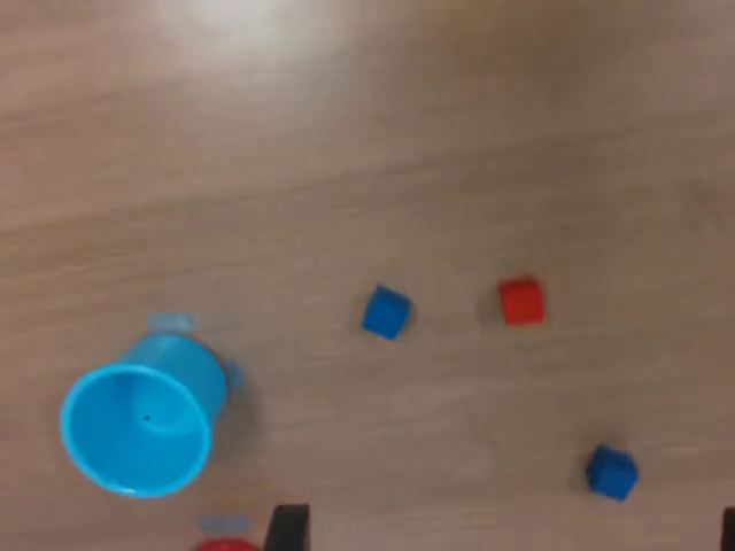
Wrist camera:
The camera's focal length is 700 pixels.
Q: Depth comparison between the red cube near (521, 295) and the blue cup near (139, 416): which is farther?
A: the blue cup
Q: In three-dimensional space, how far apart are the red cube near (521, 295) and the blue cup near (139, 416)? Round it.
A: 30 centimeters
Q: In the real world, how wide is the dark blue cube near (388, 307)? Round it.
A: 3 centimeters
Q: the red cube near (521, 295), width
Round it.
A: 3 centimeters
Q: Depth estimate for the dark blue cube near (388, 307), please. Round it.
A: 48 centimeters
